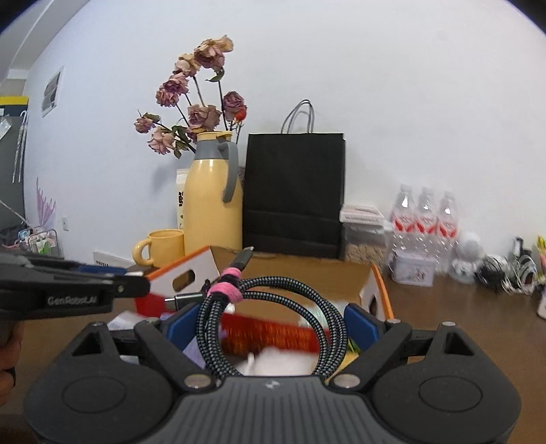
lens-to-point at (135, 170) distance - 91.0 cm
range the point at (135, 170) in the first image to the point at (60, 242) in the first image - 104.4 cm
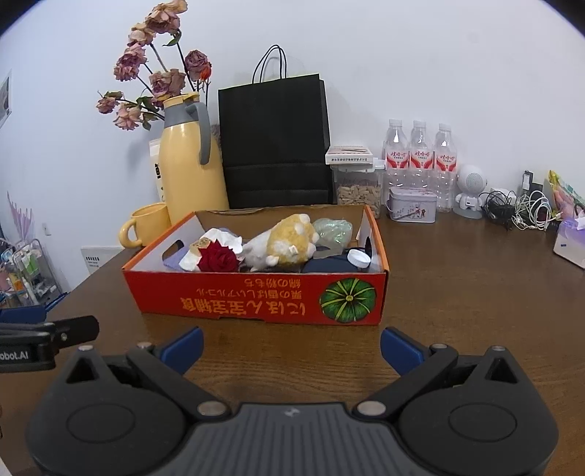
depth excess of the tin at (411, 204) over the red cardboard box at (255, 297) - 25.2 cm
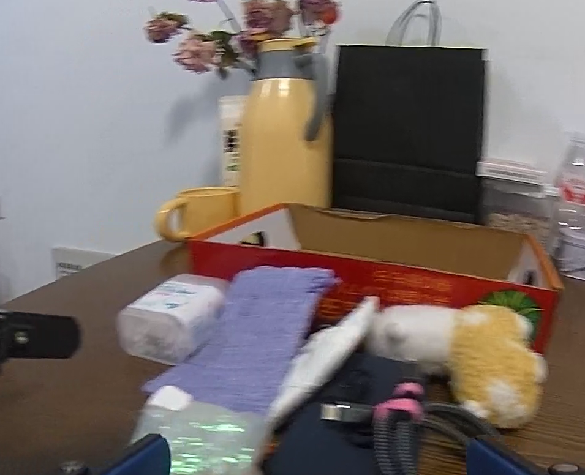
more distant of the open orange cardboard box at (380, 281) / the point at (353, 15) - the point at (353, 15)
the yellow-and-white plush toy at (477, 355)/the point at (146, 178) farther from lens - the point at (146, 178)
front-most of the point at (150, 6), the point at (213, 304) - the point at (213, 304)
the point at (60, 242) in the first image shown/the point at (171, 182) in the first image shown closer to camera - the point at (171, 182) in the first image shown
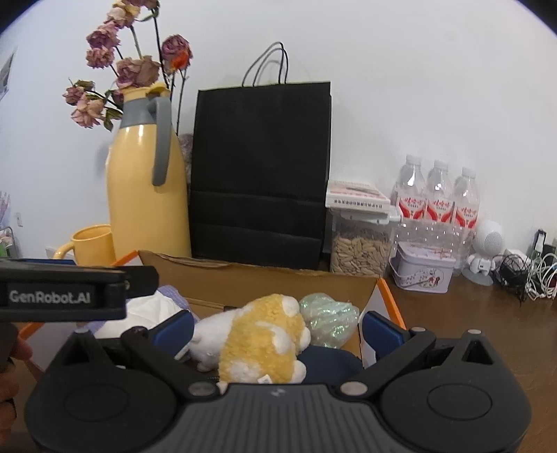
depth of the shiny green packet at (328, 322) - 24.9 cm
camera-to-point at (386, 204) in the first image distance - 63.9 cm
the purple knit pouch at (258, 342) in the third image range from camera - 31.8 cm
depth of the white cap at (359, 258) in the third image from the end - 33.9 cm
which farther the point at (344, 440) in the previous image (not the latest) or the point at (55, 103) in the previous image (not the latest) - the point at (55, 103) in the previous image (not the latest)
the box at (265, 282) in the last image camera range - 31.4 cm
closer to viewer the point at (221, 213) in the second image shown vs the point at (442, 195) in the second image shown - the point at (221, 213) in the second image shown
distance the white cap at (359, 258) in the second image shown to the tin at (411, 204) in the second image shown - 29.7 cm
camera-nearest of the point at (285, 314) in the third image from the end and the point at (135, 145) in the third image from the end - the point at (285, 314) in the third image from the end
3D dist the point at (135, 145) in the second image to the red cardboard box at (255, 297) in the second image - 82.2 cm
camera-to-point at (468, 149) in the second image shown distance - 56.1 cm
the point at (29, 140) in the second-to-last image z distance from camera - 132.8 cm
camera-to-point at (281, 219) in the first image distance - 63.3 cm
